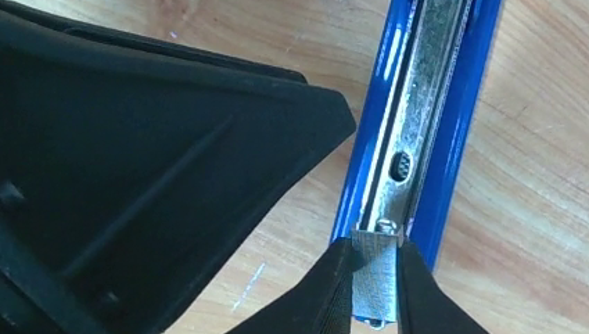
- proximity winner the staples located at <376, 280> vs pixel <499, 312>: The staples located at <376, 280>
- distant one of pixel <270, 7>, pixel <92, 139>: Pixel <270, 7>
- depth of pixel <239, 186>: 140 mm
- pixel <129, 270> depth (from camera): 128 mm
